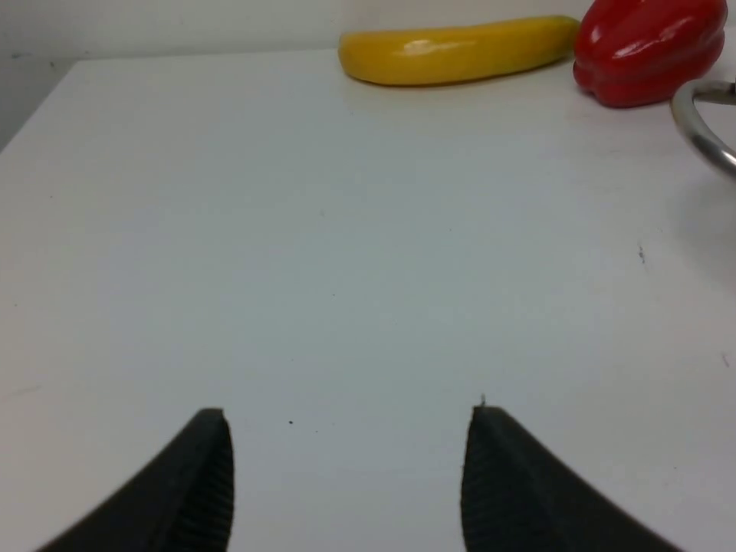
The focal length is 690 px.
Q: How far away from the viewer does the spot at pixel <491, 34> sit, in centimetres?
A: around 47.6 centimetres
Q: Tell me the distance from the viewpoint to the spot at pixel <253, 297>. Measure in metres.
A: around 0.338 metres
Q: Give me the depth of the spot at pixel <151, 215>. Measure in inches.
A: around 15.5 inches
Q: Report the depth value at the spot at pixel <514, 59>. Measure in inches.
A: around 19.0 inches
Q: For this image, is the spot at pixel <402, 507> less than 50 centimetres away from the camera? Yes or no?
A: yes
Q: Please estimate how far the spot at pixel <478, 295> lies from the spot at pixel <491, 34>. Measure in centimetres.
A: around 22.7 centimetres
